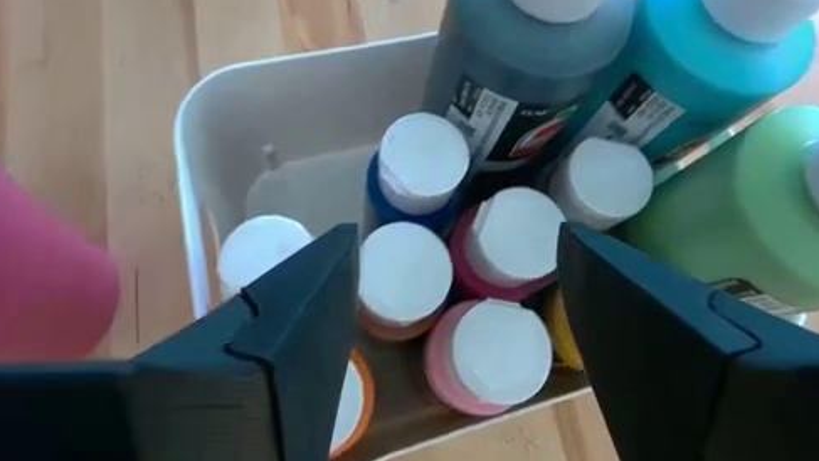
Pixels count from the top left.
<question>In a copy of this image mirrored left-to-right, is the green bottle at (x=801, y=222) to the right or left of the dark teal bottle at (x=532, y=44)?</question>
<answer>left</answer>
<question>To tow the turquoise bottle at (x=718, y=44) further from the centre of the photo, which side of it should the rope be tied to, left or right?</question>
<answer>right</answer>
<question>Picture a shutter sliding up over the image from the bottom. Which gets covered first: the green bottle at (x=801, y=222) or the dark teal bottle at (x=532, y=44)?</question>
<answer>the green bottle</answer>
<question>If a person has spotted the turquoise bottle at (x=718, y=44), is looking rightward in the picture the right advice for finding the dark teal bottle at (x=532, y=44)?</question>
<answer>no</answer>
